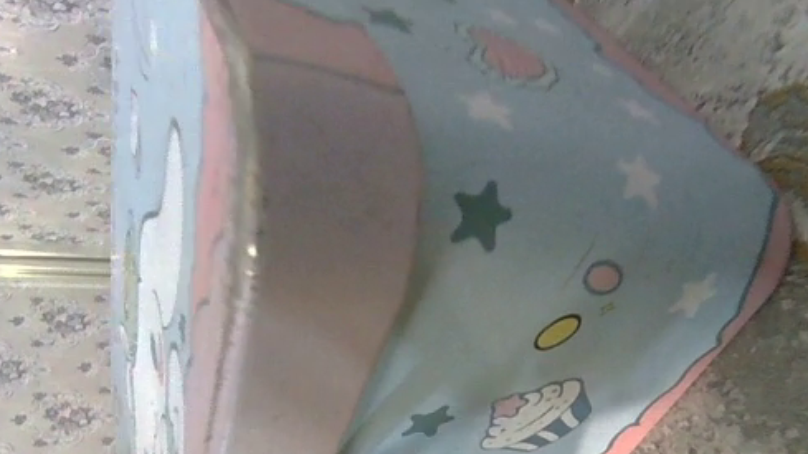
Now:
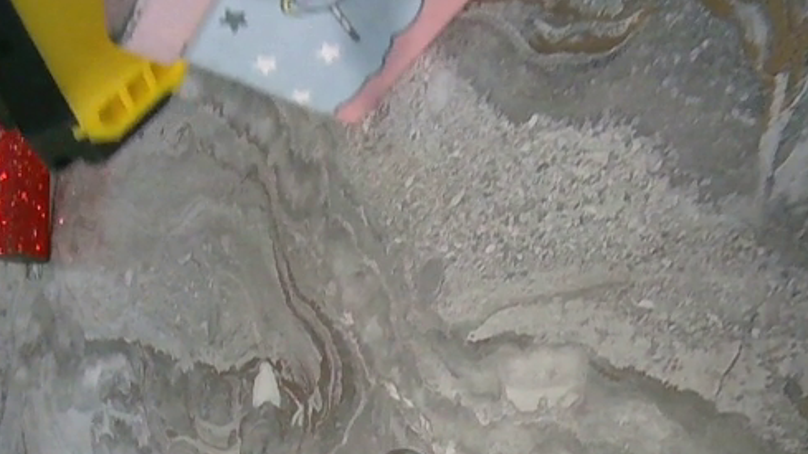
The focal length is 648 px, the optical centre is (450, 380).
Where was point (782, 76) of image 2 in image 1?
out of view
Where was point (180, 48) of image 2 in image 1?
moved
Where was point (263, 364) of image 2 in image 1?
out of view
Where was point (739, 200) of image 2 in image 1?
out of view
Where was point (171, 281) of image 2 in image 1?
out of view
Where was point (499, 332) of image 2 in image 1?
out of view
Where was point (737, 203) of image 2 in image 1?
out of view
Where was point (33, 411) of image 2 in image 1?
out of view
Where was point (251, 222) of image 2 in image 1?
out of view
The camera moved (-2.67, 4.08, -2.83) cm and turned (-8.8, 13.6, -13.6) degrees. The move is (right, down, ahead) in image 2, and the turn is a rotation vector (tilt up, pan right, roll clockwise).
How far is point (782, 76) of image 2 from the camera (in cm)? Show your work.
Match in image 1: out of view, so can't triangulate
Depth by eye ≈ 11.8 cm
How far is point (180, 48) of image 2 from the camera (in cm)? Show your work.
Match in image 1: it moved, so can't triangulate
Depth by eye ≈ 18.3 cm
